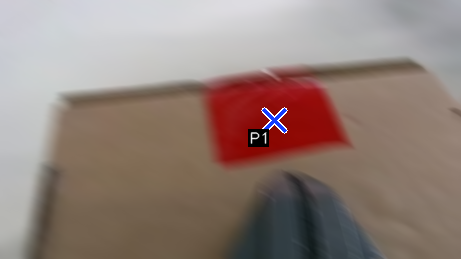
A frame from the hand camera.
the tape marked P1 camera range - 12 cm
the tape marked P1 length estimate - 4 cm
